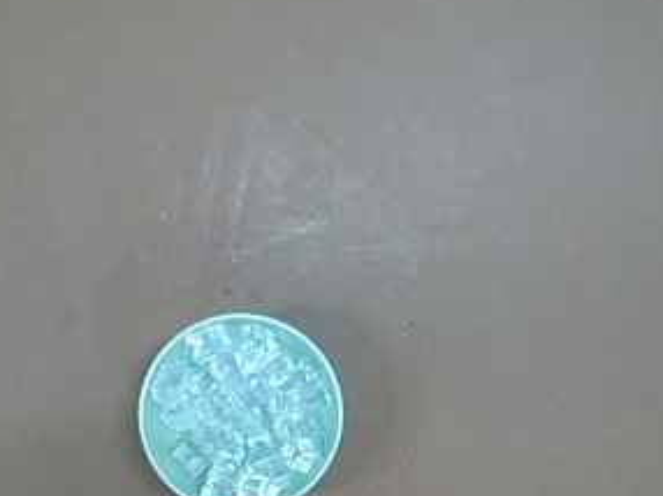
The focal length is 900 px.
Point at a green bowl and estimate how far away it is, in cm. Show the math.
Location: (283, 404)
Opposite edges: (140, 414), (341, 414)
Size in the image = 341 - 140 = 201 px
Real size: about 13.3 cm
Distance from the camera = focal length * real size / size in the image = 900 * 13.3 / 201 = 59.6 cm
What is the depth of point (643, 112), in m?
0.647
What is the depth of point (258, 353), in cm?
59.7
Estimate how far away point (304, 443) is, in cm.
60.6
